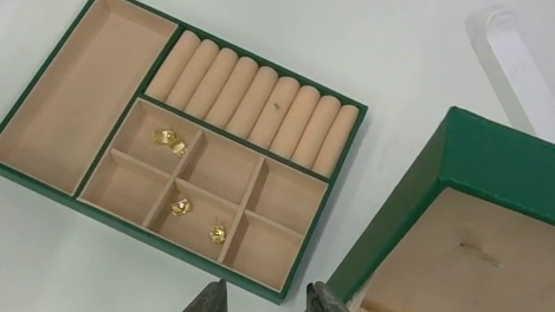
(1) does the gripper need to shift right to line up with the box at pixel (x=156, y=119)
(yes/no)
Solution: no
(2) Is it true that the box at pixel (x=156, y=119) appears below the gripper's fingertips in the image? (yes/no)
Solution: no
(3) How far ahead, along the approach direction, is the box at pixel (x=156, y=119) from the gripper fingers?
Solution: about 21.1 centimeters
